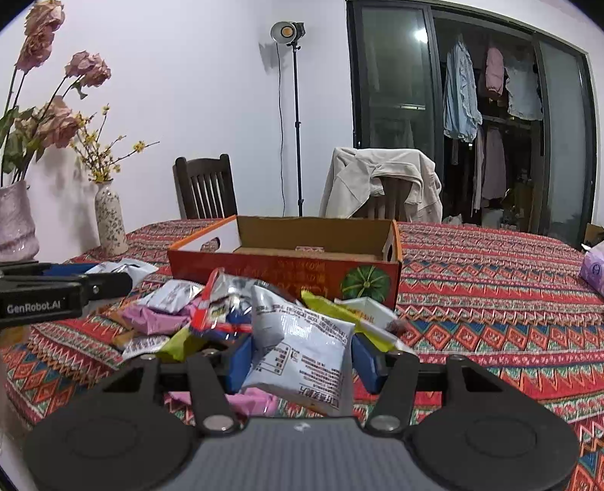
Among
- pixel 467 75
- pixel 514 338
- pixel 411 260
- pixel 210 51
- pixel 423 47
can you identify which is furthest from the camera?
pixel 467 75

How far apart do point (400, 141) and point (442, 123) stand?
376mm

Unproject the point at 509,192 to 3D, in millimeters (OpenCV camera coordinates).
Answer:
(2769, -783, 3031)

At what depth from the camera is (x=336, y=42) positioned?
1718 mm

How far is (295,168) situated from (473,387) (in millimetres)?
1995

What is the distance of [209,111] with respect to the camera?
1.190 metres

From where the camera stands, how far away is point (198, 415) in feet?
0.178

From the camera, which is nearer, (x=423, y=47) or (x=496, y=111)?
(x=423, y=47)

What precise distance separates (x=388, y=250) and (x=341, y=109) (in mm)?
1758

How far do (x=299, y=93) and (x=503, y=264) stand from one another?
1.805m

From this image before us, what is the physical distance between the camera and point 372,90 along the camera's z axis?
74.72 inches

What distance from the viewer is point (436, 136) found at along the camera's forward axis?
184.4 cm

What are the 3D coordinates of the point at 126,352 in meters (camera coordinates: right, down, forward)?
(-0.181, 0.105, 0.236)

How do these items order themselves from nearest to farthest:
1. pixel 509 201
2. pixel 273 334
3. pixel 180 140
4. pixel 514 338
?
pixel 273 334 → pixel 514 338 → pixel 180 140 → pixel 509 201

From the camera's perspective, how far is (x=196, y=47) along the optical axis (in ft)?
3.324

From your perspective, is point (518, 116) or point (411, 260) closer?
point (411, 260)

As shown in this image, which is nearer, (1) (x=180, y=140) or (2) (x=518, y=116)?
(1) (x=180, y=140)

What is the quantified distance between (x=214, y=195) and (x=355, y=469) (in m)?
1.305

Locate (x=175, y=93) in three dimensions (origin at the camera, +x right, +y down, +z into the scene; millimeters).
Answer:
(-507, -626, 946)

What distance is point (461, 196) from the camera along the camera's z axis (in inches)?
115.87

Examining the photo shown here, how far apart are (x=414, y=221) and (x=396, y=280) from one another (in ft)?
3.399

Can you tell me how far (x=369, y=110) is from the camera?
1.928 meters

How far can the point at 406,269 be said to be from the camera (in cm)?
46.2
